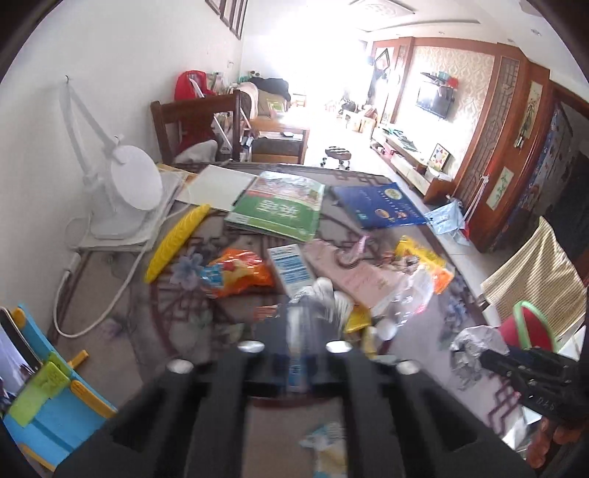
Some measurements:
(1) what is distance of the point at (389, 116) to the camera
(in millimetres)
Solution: Roughly 3331 millimetres.
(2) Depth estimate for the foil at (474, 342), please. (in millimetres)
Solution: Close to 149 millimetres.
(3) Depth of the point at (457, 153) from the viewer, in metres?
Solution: The point at (457, 153) sits about 2.082 metres away.
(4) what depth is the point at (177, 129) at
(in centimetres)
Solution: That's 84.0 centimetres.
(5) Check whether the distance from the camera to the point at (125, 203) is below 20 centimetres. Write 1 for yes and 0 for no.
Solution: 0
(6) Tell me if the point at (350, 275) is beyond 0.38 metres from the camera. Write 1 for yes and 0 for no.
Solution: 0
